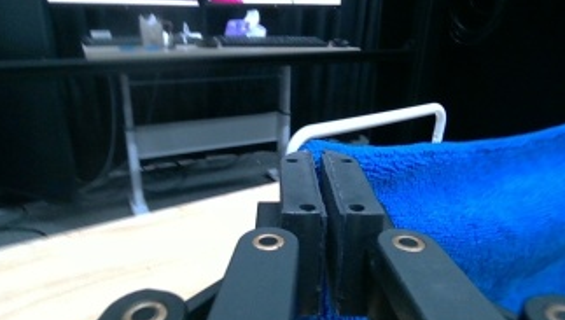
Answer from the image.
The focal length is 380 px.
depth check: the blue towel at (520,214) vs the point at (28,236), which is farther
point at (28,236)

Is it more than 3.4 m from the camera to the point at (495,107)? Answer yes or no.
No.

